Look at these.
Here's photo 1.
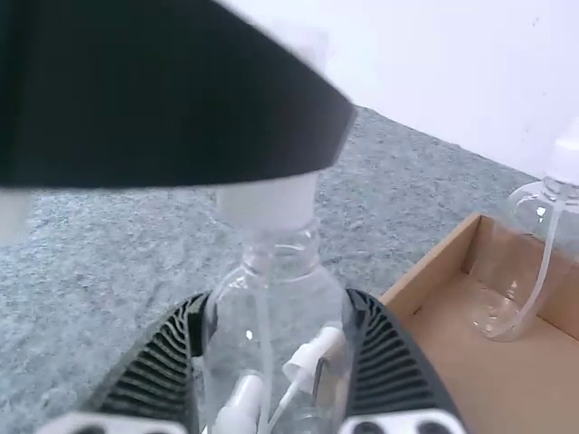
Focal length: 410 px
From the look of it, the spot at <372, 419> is 7.7cm from the camera.
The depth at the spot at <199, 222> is 31.5cm.
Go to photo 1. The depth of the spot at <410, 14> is 41.1cm.
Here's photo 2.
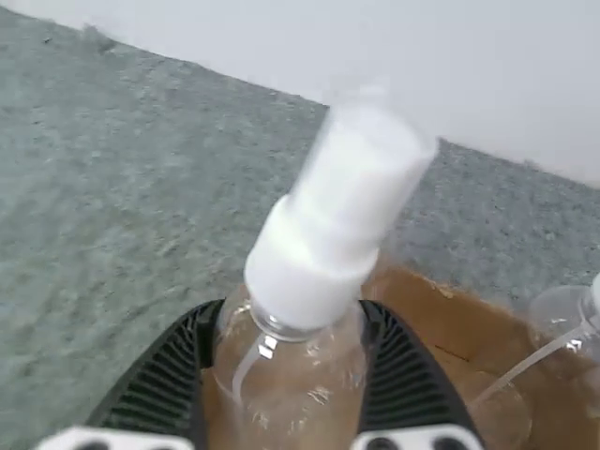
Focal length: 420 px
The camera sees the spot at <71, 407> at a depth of 20.6cm.
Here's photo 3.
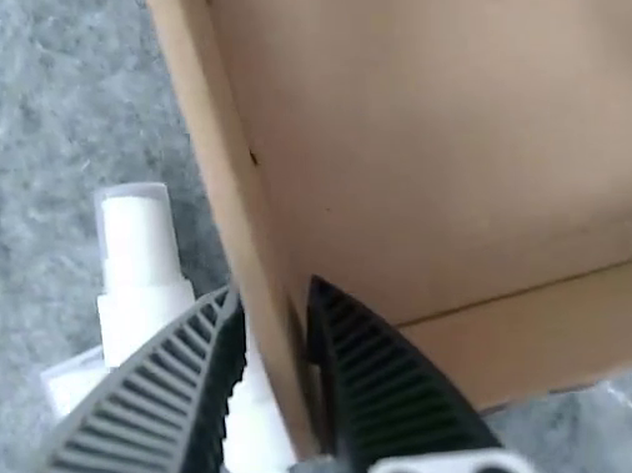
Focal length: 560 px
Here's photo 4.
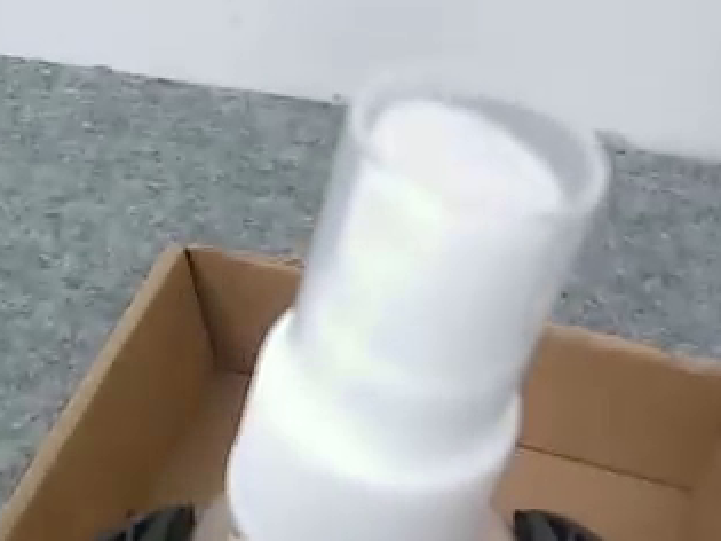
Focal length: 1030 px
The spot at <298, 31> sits 38.0cm from the camera.
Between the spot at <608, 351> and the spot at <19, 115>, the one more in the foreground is the spot at <608, 351>.
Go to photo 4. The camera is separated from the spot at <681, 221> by 34.5cm.
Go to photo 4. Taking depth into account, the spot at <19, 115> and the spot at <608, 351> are 23.3cm apart.
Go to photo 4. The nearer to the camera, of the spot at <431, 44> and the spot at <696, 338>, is the spot at <696, 338>.
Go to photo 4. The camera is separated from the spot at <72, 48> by 40.6cm.
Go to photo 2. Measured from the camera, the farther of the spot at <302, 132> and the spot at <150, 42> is the spot at <150, 42>.
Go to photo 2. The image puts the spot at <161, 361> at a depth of 9.5cm.
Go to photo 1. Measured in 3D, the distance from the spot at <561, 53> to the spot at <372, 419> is 38.2cm.
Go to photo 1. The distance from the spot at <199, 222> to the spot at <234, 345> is 21.2cm.
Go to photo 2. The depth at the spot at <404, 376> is 9.4cm.
